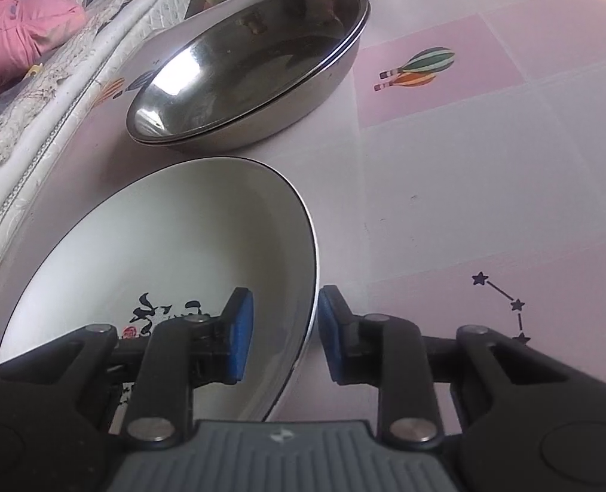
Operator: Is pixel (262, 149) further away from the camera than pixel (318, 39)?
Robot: nope
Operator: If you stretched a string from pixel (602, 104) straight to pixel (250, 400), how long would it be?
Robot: 21 cm
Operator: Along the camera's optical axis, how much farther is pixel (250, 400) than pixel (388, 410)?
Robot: 7 cm
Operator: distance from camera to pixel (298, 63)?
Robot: 31 cm
